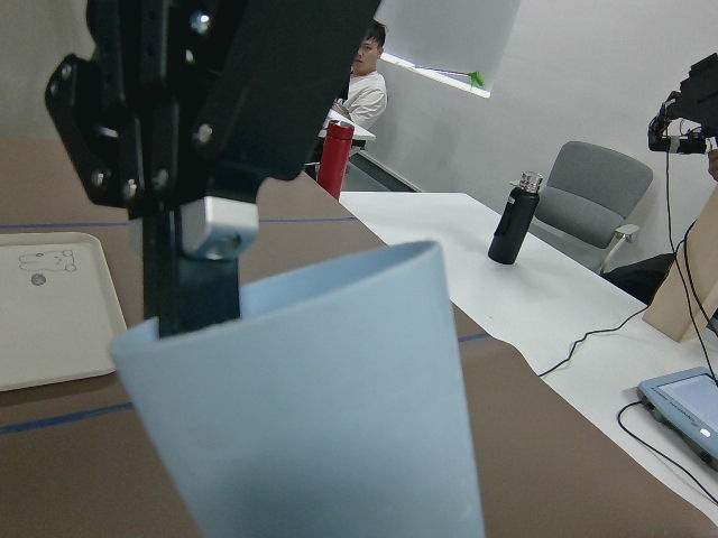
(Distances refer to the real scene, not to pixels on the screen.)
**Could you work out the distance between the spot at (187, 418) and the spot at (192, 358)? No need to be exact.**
18 mm

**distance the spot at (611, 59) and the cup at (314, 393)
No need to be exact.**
2811 mm

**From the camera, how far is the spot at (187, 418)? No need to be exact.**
128 mm

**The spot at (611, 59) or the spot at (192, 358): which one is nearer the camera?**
the spot at (192, 358)

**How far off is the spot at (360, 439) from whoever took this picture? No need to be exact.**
133 mm

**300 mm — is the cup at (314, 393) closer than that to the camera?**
yes

